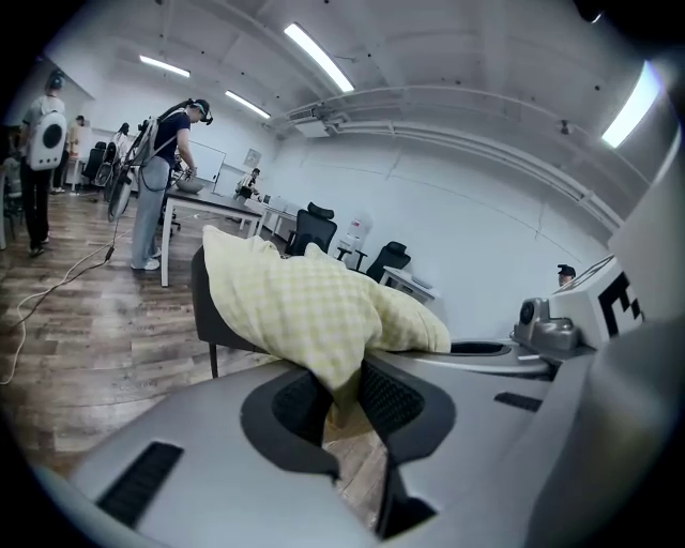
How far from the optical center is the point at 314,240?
183.8 centimetres

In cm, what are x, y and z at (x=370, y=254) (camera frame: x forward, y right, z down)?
(260.9, 46.2, -31.9)

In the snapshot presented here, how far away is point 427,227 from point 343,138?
2.847 meters

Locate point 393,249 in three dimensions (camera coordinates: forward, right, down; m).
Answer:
(2.276, 0.737, -0.346)

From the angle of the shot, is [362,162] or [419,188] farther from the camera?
[362,162]

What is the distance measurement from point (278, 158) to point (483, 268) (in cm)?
593.1

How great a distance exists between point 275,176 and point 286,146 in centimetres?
110.3

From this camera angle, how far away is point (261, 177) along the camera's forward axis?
4510mm

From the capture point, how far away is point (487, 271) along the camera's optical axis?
5.578 feet

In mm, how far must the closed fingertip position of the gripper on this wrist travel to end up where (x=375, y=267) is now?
2349

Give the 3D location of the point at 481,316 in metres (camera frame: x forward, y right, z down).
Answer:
(1.722, 1.833, 0.566)

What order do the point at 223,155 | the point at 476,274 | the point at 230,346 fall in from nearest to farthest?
the point at 230,346 < the point at 476,274 < the point at 223,155

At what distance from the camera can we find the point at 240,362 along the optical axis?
77.6cm

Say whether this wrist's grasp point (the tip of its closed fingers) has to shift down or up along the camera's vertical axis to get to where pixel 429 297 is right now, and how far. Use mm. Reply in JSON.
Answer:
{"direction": "down", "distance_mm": 158}

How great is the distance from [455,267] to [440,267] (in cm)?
20.4

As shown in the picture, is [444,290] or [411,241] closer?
[444,290]

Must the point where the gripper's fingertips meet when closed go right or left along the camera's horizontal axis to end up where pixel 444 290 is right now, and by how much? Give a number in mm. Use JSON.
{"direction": "right", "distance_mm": 1395}

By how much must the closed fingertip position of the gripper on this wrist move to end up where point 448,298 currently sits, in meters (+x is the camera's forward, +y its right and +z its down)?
(1.859, 1.447, 0.282)

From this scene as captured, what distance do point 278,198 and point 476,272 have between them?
349.3cm

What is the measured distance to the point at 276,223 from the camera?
4007mm

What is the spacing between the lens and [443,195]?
2.011 metres

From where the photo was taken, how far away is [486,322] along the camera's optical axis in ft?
5.500

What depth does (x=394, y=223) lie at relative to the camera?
2.410m

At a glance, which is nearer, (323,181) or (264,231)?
(323,181)

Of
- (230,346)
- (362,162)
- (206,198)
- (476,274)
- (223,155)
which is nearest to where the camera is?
(230,346)

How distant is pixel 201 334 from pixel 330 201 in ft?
10.495

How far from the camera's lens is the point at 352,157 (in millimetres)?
2883
